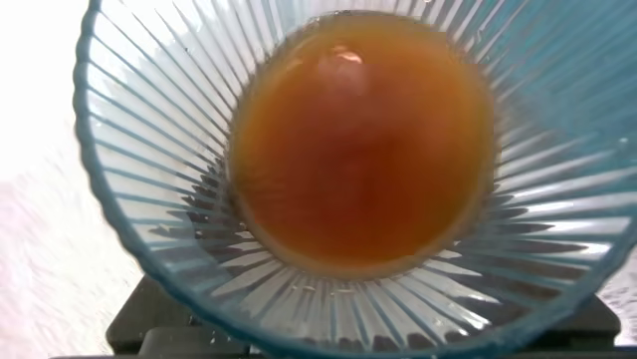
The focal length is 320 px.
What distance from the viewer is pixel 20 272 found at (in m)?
0.40

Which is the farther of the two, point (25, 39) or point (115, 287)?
point (25, 39)

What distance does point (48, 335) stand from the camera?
0.37 metres

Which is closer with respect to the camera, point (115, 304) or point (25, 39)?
point (115, 304)

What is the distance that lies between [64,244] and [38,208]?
6.8cm

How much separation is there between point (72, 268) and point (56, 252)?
1.34 inches

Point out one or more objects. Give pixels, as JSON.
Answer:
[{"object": "cup", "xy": [149, 209]}, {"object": "liquid", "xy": [363, 140]}]

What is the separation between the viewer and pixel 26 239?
0.40 metres

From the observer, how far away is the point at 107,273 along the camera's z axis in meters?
0.35

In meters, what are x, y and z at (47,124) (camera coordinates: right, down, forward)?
(-0.341, -0.070, 0.409)

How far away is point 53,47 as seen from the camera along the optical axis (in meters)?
0.42

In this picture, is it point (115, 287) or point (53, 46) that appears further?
point (53, 46)

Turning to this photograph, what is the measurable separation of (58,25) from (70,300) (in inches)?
14.00

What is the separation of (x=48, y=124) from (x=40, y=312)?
0.23 metres

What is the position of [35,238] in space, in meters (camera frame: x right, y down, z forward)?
(-0.343, 0.075, 0.394)

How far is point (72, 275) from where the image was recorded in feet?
1.20

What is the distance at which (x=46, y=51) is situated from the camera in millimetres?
428

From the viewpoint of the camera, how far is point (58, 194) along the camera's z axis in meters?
0.39
